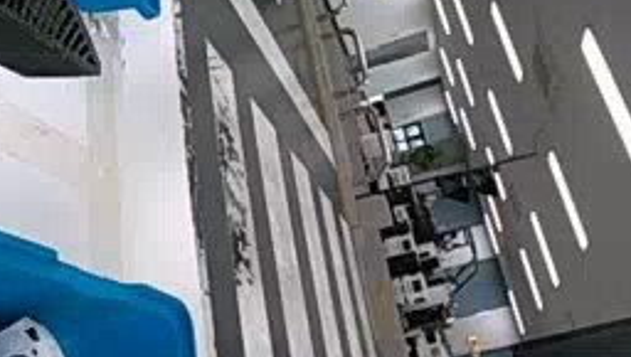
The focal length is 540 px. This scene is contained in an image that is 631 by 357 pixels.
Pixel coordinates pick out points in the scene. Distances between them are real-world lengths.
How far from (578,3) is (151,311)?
5043 mm

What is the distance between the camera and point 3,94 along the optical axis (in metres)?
0.421

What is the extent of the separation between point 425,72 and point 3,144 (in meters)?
7.911

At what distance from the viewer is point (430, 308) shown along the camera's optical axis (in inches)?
375.45

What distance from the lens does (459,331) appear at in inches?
370.98

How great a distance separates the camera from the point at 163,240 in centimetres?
59.4

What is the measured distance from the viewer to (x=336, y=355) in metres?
4.439

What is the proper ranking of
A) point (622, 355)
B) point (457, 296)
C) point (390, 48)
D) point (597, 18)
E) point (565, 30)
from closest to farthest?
point (622, 355)
point (597, 18)
point (565, 30)
point (390, 48)
point (457, 296)

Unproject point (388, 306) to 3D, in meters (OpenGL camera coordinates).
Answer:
(1.004, -1.797, -7.399)

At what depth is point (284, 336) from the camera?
3.263 meters

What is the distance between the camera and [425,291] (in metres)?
9.459

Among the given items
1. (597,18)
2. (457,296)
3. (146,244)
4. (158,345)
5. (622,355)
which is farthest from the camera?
(457,296)

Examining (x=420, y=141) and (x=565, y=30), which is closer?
(x=565, y=30)

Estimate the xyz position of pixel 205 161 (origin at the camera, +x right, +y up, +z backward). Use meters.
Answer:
(-0.588, 0.088, -2.849)

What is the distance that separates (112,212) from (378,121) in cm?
768.8

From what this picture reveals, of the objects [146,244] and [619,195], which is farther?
[619,195]

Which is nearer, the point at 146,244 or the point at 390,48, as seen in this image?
the point at 146,244

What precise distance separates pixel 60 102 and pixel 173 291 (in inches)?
8.99

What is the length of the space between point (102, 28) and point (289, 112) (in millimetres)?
4762

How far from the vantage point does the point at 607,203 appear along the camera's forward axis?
518.0cm

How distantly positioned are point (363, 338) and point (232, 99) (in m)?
3.376

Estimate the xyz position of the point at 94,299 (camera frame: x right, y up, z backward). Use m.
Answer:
(-0.152, -0.083, -0.356)

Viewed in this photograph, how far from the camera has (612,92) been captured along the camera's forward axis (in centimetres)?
439.6
